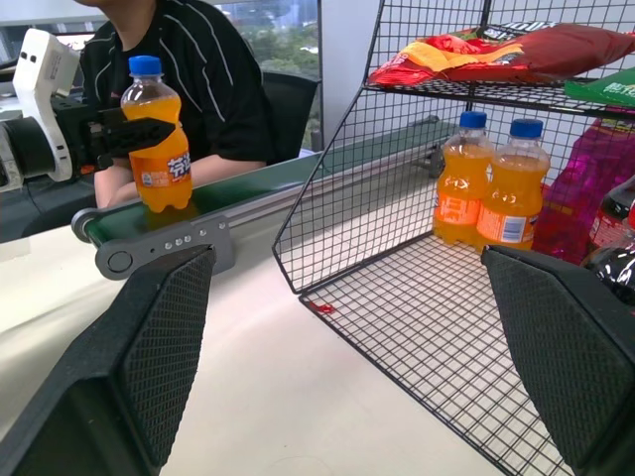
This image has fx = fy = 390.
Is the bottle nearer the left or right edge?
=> Right
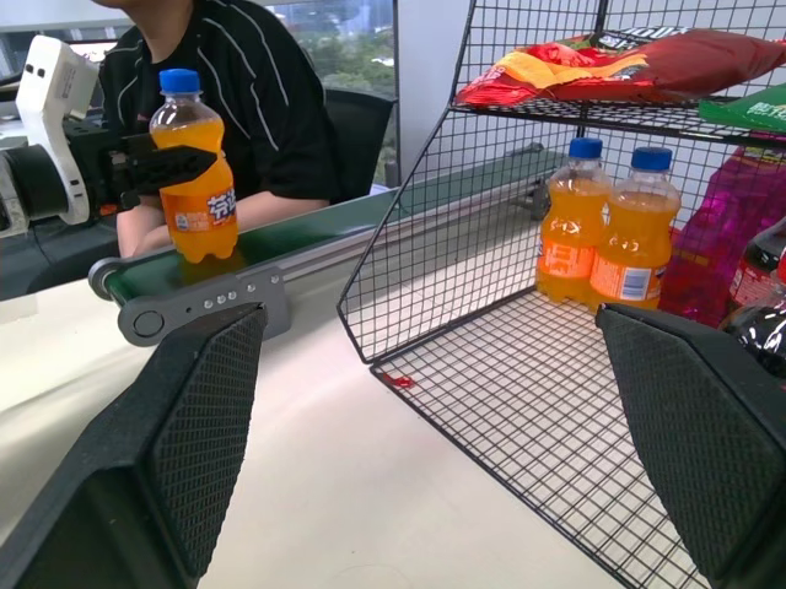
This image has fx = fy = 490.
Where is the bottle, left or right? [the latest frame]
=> Right
